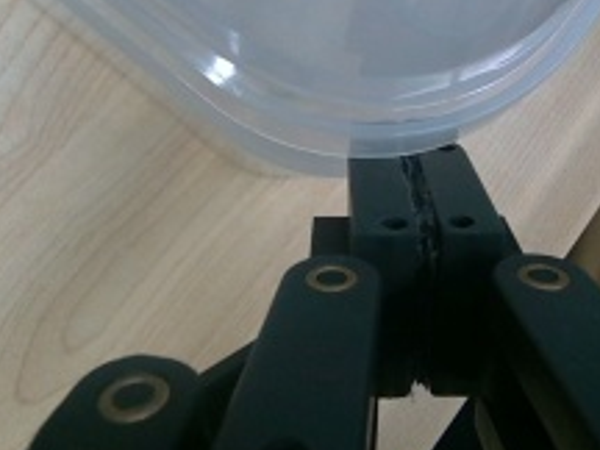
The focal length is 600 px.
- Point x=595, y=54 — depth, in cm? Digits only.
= 23.7
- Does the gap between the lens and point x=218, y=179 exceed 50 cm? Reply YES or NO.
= NO
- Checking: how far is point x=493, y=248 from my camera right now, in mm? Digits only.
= 82
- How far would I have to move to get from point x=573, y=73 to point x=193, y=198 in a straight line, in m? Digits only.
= 0.160
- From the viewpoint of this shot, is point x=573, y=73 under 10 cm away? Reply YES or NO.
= NO
